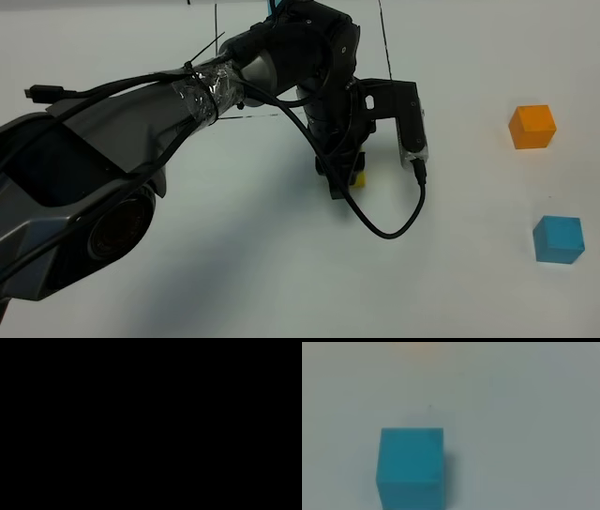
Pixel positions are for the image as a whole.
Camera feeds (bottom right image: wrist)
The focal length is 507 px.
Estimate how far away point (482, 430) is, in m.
0.42
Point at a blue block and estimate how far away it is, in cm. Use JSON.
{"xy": [411, 470], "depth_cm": 35.8}
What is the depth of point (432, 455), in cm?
36.3
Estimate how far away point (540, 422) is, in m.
0.42
